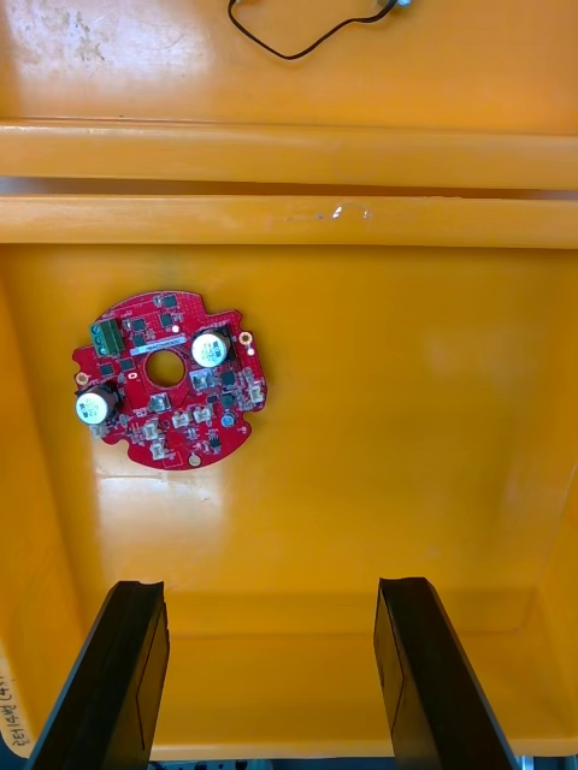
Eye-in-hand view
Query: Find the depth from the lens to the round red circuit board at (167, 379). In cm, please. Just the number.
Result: 23.4
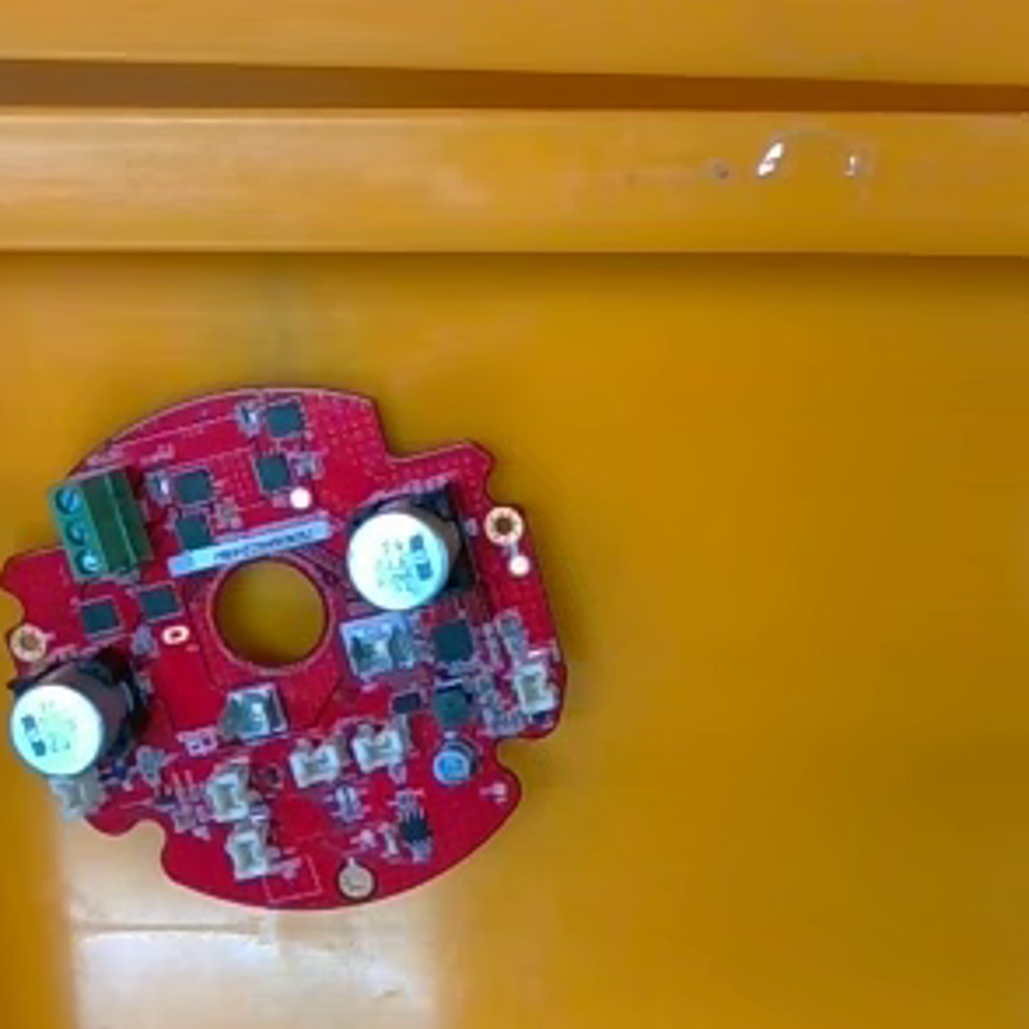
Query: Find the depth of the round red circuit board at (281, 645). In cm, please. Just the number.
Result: 23.4
